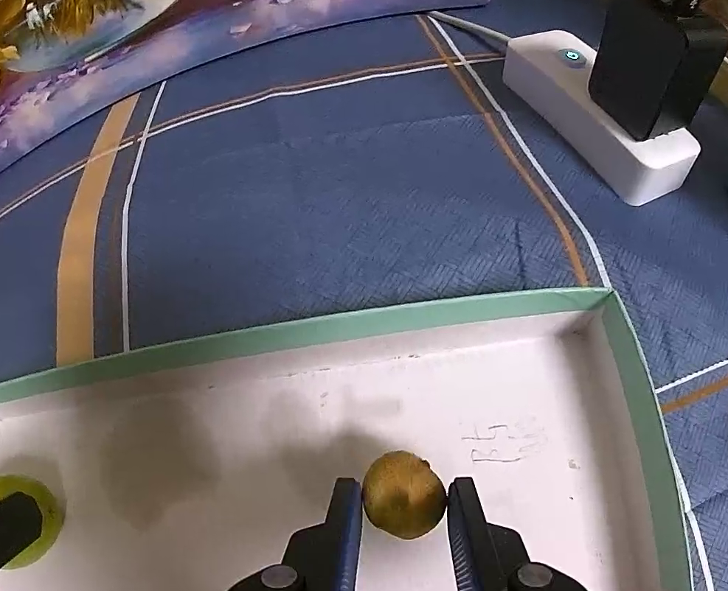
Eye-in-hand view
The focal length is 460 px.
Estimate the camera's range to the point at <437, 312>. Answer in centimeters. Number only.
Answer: 14.0
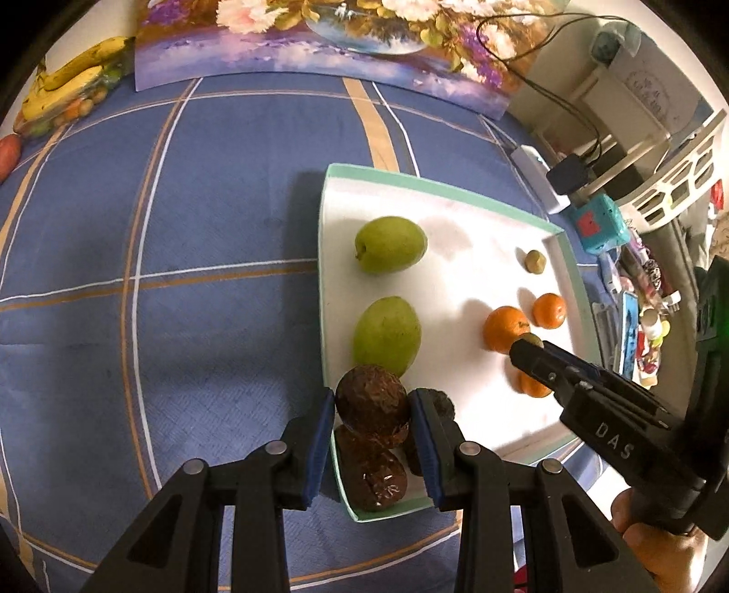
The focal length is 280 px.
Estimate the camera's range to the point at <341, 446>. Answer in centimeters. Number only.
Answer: 14.2
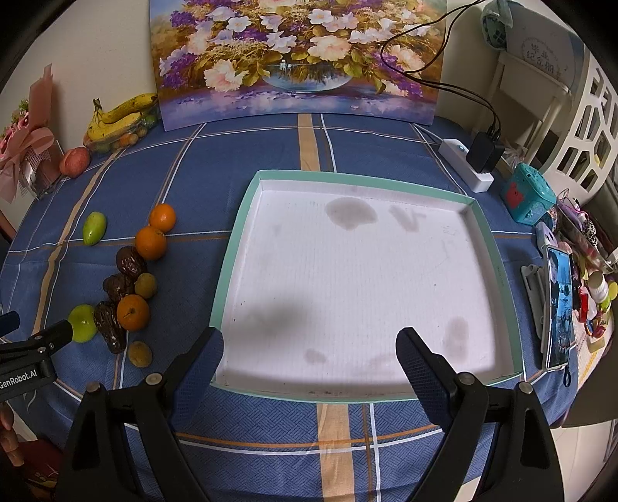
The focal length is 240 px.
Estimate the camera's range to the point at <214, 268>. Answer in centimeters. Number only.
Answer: 22.4
